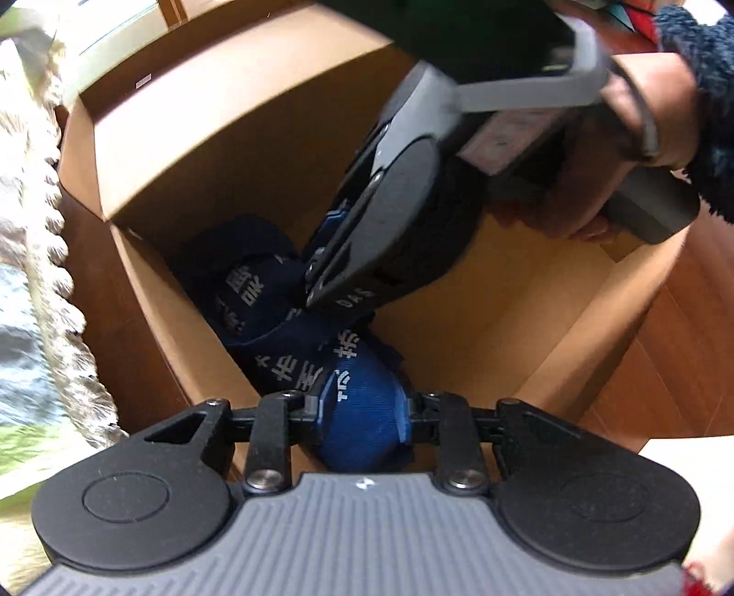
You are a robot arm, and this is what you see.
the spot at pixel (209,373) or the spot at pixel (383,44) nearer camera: The spot at pixel (209,373).
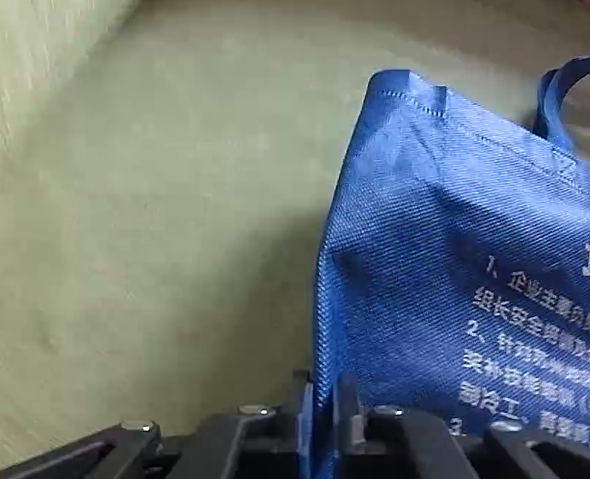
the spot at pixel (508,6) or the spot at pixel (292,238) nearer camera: The spot at pixel (292,238).
